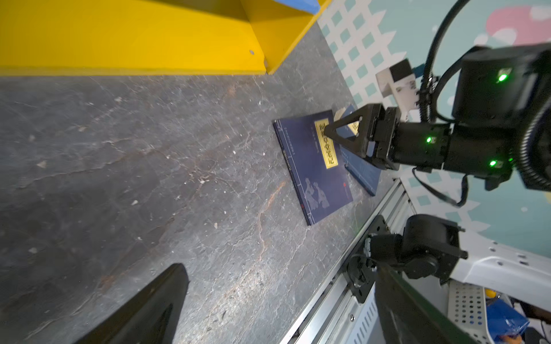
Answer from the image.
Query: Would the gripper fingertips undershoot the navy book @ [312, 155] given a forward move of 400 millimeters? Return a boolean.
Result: False
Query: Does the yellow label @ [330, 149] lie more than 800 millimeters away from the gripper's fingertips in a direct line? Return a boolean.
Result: False
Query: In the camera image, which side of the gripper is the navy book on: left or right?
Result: right
